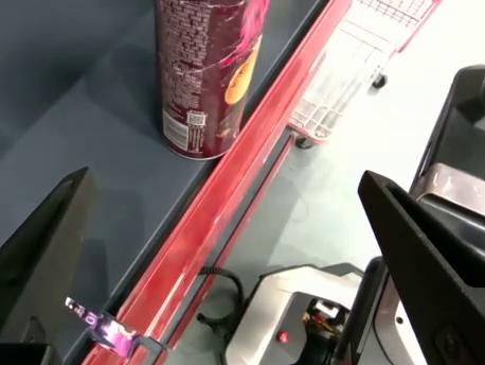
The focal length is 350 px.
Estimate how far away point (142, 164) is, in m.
0.28
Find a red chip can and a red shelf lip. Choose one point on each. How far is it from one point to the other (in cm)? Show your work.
Red chip can: at (209, 30), depth ≈ 17.5 cm
Red shelf lip: at (150, 307), depth ≈ 25.8 cm
Gap across the image ≈ 17.0 cm
Depth gap = 25.8 - 17.5 = 8.3 cm
Distance = sqrt(gap across the image^2 + depth gap^2) = sqrt(17.0^2 + 8.3^2) = 18.9 cm
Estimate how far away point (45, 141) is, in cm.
28.0
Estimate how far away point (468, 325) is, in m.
0.08
